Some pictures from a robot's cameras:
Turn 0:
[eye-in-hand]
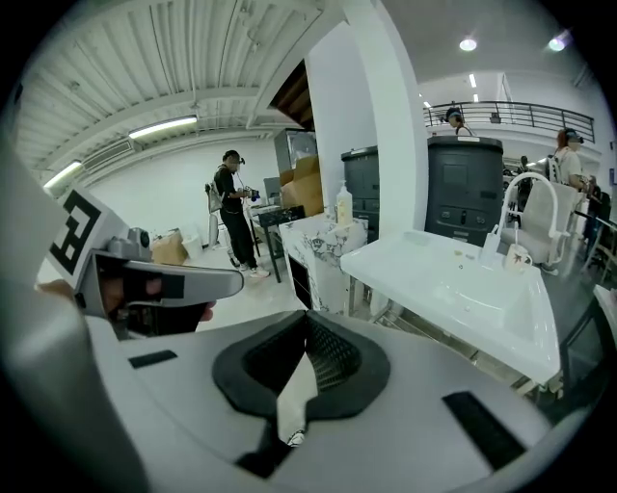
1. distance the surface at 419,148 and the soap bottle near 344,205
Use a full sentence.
From the surface at 419,148 to the soap bottle near 344,205 it is 0.6 m.
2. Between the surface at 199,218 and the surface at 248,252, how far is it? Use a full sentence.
The surface at 248,252 and the surface at 199,218 are 2.4 m apart.
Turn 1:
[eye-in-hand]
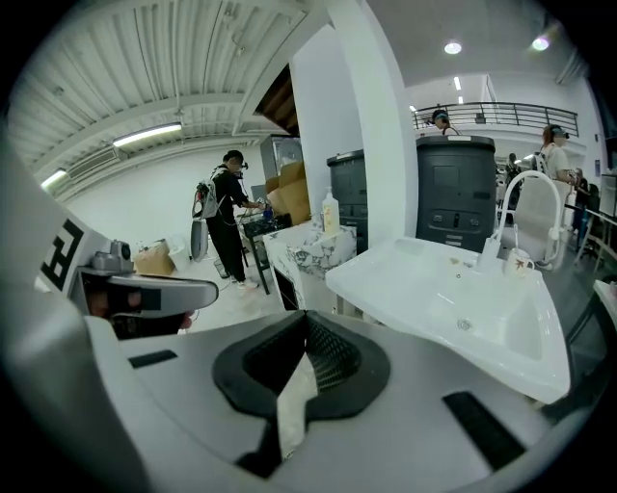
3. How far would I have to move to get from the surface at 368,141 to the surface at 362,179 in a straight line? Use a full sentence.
The distance from the surface at 368,141 to the surface at 362,179 is 0.5 m.
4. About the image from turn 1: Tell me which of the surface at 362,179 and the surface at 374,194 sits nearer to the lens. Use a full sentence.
Measured from the camera, the closer of the surface at 362,179 and the surface at 374,194 is the surface at 374,194.
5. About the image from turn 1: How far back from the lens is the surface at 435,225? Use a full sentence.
The camera is separated from the surface at 435,225 by 0.7 m.
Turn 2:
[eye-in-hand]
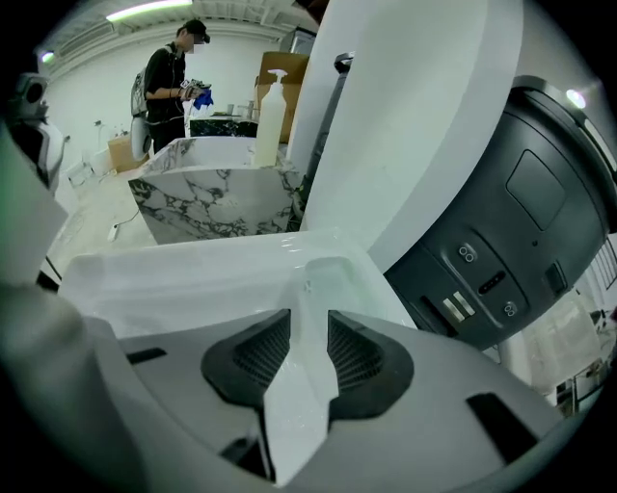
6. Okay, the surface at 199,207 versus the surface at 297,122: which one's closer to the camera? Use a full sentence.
Between the surface at 199,207 and the surface at 297,122, the one that comes first in depth is the surface at 199,207.
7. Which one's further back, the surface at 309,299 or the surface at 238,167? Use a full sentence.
Comparing how far the surface at 309,299 and the surface at 238,167 are from the camera, the farther is the surface at 238,167.
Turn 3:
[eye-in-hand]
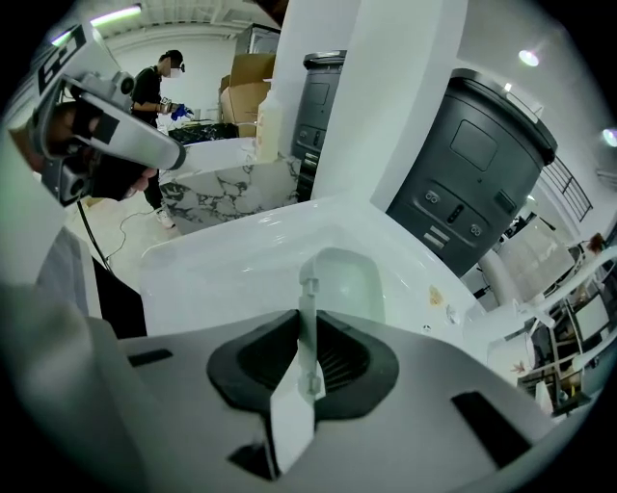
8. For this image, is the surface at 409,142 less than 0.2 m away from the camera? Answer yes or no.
no
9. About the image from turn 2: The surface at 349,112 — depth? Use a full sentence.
Measured from the camera, the surface at 349,112 is 0.2 m away.
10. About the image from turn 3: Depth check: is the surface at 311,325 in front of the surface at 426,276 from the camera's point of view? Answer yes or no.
yes
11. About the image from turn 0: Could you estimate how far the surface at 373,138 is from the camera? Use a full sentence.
From the lens, the surface at 373,138 is about 1.6 m away.
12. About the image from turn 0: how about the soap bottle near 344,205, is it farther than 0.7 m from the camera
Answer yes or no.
yes
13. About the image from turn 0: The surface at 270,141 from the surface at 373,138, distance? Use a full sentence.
The 3D distance between the surface at 270,141 and the surface at 373,138 comes to 2.9 m.
